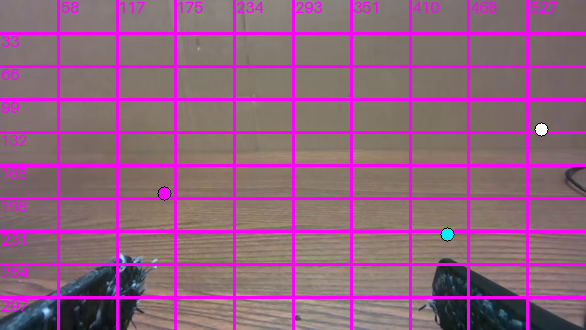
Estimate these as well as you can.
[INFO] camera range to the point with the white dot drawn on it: 22.1 inches.
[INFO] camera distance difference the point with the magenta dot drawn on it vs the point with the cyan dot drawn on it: 5.5 inches.
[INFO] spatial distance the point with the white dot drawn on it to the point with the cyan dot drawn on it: 14.6 inches.
